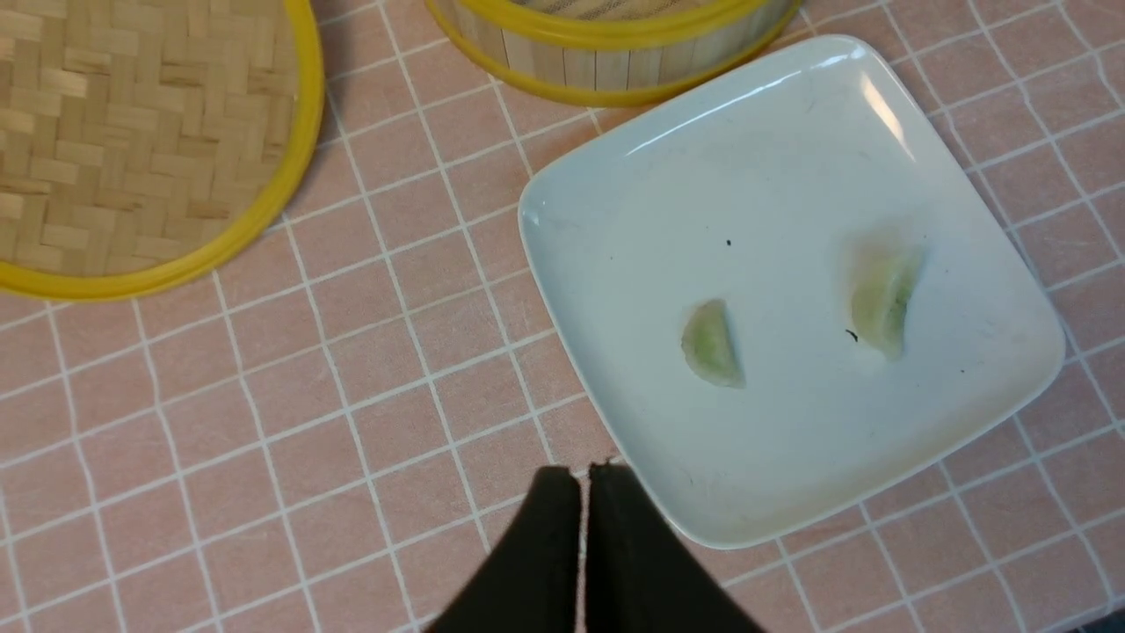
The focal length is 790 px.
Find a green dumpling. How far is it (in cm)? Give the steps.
Location: (708, 352)
Edge pixels: (698, 307), (718, 385)
Span in pixels = sqrt((718 - 698)^2 + (385 - 307)^2) = 81 px
Actual span ≈ 4.4 cm
Depth = focal length * actual span / span in pixels = 790 * 4.4 / 81 = 42.9 cm
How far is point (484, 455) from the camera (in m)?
0.43
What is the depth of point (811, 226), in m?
0.45
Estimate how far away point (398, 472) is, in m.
0.43
